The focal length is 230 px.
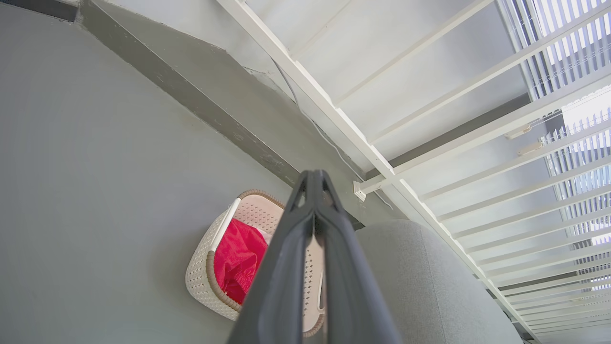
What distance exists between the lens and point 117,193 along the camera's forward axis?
0.43 m

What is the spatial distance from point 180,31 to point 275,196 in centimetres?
55.2

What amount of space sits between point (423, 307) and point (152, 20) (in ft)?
3.12

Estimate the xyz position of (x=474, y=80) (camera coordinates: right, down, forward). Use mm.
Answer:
(480, -234, 636)

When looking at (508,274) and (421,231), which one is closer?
(421,231)

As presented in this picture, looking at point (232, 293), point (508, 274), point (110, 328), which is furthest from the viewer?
point (508, 274)

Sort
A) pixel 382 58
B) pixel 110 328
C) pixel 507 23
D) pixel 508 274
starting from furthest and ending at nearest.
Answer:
pixel 508 274 → pixel 382 58 → pixel 507 23 → pixel 110 328

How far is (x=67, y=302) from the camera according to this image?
313mm

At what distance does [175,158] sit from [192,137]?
86 mm

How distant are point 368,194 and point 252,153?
2.010 ft

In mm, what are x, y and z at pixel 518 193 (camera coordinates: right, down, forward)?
(873, 121, 909)

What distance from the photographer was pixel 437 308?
490mm

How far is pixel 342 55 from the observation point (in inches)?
34.36

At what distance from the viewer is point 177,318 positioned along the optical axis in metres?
0.40

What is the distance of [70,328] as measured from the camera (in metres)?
0.30

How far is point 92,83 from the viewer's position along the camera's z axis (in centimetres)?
47.8

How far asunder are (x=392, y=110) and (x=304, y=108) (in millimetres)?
384

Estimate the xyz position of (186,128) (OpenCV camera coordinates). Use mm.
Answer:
(-309, -95, 607)

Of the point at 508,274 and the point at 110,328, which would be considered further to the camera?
the point at 508,274

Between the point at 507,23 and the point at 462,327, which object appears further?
the point at 507,23

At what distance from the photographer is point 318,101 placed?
2.358 feet

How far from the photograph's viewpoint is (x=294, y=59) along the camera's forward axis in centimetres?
65.6

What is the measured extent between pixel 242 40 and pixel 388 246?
2.554ft
